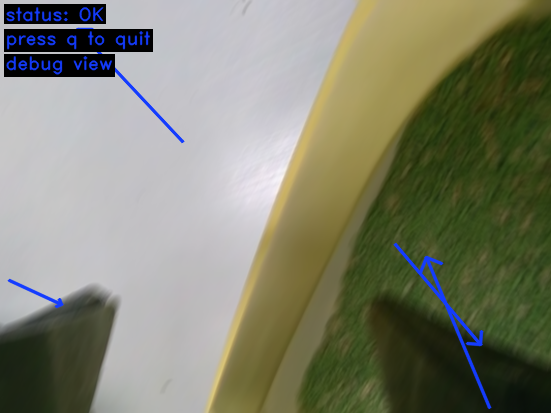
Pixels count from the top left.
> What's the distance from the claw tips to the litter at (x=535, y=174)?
13.7 cm
